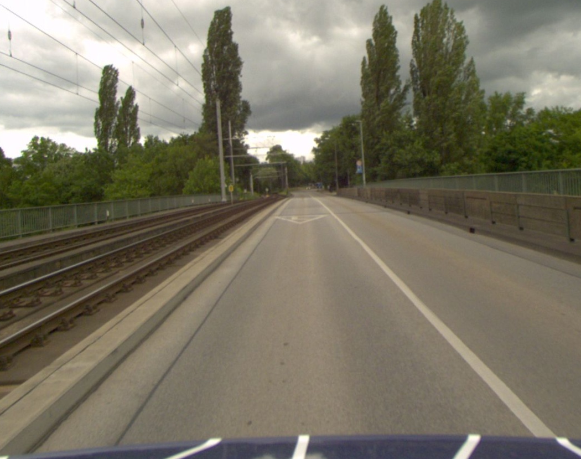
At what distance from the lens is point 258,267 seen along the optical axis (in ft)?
32.7

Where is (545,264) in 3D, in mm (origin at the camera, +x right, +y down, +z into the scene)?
(4517, 609, 8814)

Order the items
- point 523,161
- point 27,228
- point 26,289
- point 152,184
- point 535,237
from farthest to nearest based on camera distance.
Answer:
point 523,161 > point 152,184 > point 27,228 > point 535,237 > point 26,289

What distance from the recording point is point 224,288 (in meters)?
8.20

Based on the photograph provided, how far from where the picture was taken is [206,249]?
13522 mm

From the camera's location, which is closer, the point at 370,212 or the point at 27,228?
the point at 27,228

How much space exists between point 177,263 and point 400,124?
72.1 meters

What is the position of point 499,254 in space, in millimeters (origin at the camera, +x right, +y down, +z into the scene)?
(4282, 494, 10186)

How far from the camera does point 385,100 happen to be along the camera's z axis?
72.0 meters

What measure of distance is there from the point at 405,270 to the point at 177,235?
31.9 ft

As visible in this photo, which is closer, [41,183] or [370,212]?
[370,212]

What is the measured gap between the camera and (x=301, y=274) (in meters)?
9.23

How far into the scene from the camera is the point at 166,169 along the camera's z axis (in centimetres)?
7085

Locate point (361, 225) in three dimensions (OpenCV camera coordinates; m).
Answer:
(2.61, -0.18, 18.16)

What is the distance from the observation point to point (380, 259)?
1045 centimetres

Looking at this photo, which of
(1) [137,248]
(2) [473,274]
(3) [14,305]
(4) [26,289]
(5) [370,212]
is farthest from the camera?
(5) [370,212]

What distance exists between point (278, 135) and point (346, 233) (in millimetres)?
43778

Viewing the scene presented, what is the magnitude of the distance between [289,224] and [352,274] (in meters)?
10.3

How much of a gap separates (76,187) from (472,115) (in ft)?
188

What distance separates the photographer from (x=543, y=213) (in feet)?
32.1

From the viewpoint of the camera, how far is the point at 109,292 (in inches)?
342

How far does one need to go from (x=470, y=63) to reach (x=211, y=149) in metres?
39.3

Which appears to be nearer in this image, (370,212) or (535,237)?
(535,237)
